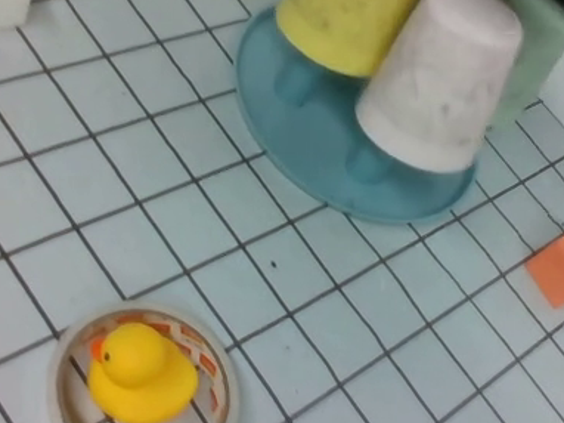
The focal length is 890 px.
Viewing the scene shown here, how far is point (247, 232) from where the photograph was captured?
52.4 centimetres

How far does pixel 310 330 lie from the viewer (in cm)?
50.9

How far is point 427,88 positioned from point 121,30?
20.1 cm

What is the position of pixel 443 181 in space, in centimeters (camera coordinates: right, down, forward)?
(11.1, -2.1, 61.0)

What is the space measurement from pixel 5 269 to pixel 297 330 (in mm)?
161

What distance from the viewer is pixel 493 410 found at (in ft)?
1.758

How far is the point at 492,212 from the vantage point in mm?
622

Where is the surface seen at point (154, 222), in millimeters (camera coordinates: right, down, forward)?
(-71, 6, 501)

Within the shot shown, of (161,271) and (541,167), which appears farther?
(541,167)

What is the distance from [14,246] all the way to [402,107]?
0.218 m

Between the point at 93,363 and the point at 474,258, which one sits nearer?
the point at 93,363

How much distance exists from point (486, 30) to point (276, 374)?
8.47 inches

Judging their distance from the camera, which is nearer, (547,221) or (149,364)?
(149,364)

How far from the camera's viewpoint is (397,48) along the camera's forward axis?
19.30 inches

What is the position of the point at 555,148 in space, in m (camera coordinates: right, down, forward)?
(0.213, -0.049, 0.689)

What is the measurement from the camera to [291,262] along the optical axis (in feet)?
1.729

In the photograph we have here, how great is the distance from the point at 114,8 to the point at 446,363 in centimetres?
30.2

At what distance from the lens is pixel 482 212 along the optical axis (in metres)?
0.618

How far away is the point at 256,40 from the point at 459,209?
181mm

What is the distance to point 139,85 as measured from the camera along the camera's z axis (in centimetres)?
54.4

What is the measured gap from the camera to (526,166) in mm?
663
